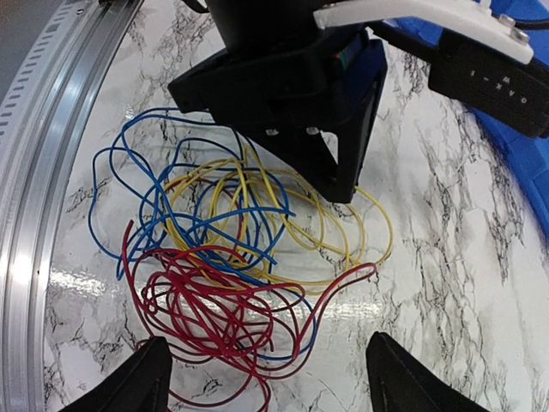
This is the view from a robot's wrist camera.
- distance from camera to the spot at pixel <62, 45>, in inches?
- 9.4 in.
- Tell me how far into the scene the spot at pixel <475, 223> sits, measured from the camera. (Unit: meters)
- 0.223 m.
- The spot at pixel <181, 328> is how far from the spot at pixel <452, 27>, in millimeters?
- 204 mm.
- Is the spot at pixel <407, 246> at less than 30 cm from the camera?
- Yes.
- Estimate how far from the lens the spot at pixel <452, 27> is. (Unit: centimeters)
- 6.3 cm.
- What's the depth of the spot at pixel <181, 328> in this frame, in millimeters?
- 175 mm.
